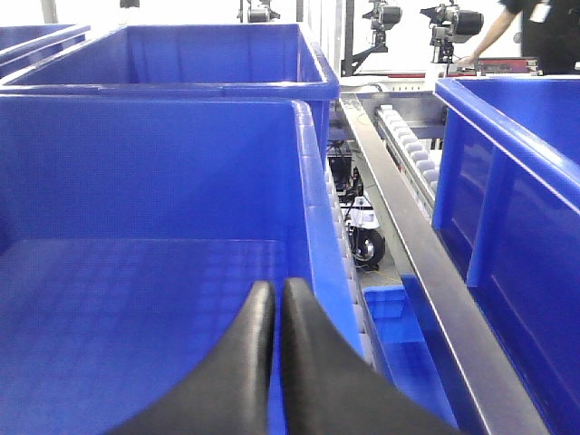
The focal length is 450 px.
| axial distance tip to the blue bin @ 163,181 | 32.7cm. |
| the blue bin @ 163,181 horizontal side vs hand | Left. |
